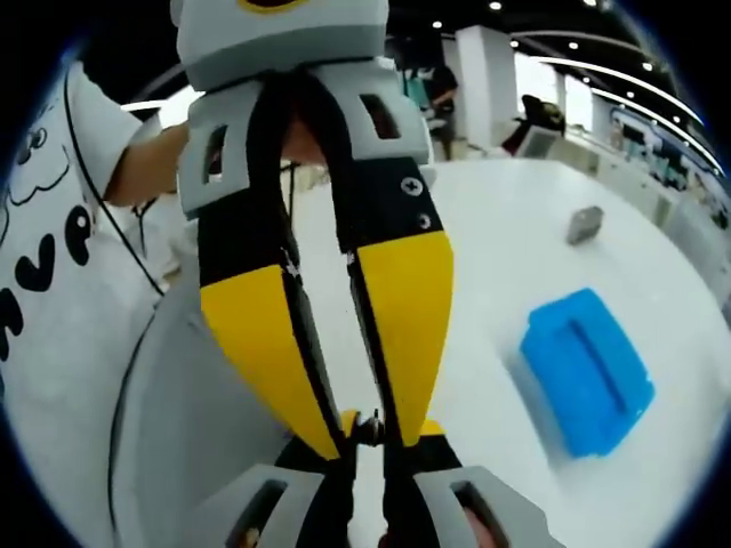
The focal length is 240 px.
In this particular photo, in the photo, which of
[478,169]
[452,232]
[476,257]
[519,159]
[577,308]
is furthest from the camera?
[519,159]

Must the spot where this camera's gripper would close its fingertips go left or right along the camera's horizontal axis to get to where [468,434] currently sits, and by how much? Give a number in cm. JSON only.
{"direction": "right", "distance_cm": 9.1}

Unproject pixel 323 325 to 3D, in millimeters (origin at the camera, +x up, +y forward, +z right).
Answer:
(-46, 310, -59)

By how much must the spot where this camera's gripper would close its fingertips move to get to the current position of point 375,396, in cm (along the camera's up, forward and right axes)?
(-4.8, 10.8, 0.3)

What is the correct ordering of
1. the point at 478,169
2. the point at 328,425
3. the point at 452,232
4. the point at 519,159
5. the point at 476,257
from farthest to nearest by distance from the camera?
the point at 519,159, the point at 478,169, the point at 452,232, the point at 476,257, the point at 328,425

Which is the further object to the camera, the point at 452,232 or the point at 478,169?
the point at 478,169

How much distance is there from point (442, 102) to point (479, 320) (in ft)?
7.99

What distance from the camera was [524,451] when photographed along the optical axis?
158 millimetres

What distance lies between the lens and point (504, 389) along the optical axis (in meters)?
0.21

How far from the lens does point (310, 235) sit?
0.48 meters

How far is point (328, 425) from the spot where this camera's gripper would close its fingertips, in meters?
0.07

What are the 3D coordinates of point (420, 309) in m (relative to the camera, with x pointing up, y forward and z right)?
(-0.005, 0.064, 0.014)

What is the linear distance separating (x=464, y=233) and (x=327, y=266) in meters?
0.25

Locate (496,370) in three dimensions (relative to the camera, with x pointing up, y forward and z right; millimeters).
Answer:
(-87, 228, 139)

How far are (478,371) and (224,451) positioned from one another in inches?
11.11

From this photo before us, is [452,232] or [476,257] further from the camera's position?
[452,232]

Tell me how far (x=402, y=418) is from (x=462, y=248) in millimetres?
363

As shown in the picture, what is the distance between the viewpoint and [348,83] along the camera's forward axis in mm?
56

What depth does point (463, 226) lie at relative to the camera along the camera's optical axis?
425mm

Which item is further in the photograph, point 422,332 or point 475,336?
point 475,336

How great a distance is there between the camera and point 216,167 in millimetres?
59

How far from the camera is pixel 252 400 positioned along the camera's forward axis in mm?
230

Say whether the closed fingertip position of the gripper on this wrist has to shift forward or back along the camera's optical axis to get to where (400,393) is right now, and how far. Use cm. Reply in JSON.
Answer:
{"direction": "back", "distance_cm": 6.0}

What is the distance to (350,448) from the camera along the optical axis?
72mm

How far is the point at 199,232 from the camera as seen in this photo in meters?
0.06

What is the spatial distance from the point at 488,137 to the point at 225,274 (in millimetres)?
4356

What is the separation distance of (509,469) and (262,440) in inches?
9.83
